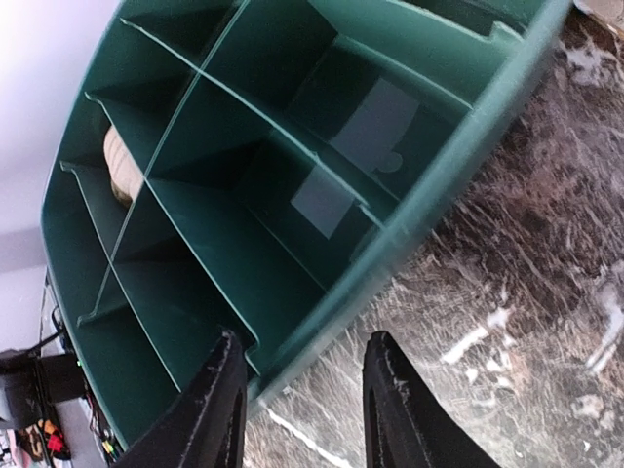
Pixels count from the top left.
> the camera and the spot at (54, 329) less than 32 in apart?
yes
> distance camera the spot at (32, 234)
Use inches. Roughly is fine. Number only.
16
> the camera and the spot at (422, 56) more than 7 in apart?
no
